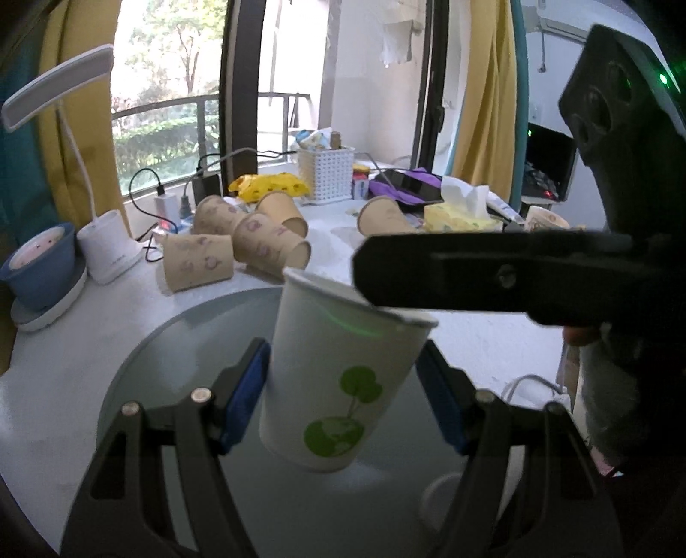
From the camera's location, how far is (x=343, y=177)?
1.709 feet

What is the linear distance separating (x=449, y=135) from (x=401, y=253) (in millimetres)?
1411

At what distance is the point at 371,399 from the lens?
87 mm

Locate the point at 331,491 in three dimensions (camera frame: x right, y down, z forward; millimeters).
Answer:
(-6, 135, 126)

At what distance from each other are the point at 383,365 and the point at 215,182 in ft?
1.433

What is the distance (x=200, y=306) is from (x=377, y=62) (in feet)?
4.182

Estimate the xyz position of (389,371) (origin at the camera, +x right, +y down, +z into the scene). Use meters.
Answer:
(0.017, 0.032, 0.086)

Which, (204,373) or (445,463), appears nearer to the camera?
(445,463)

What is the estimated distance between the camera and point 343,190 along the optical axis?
538mm

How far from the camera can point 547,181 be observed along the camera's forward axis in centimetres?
118.7

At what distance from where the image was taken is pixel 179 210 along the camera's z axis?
0.382 m

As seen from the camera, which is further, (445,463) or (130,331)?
(130,331)

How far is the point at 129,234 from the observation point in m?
0.350

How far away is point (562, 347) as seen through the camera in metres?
0.234

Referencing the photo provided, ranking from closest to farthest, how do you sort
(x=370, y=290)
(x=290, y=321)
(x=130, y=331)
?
(x=370, y=290), (x=290, y=321), (x=130, y=331)

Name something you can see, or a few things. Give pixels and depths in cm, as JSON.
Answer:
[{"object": "white paper cup", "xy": [339, 369], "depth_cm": 8.3}, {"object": "round grey mat", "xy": [180, 344], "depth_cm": 21.3}]

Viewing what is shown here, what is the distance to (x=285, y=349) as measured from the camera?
0.091 meters

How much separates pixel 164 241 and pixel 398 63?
1247 mm
